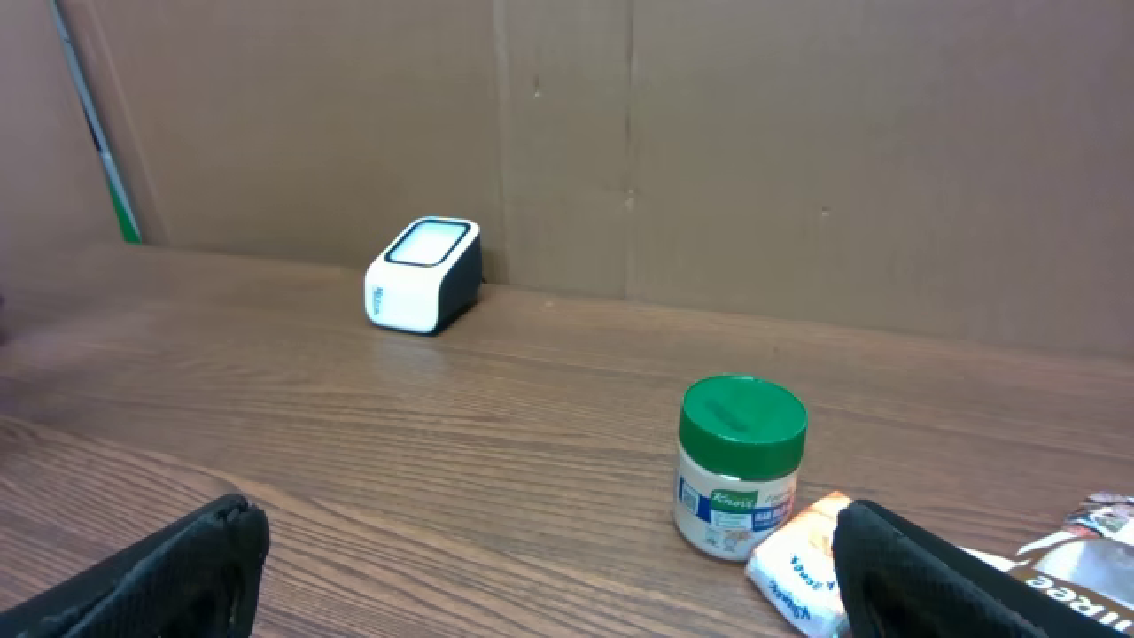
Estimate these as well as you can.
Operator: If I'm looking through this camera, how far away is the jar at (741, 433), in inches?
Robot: around 11.4 inches
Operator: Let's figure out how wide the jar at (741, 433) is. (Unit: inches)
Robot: around 2.4 inches
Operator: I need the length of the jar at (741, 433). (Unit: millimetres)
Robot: around 100 millimetres
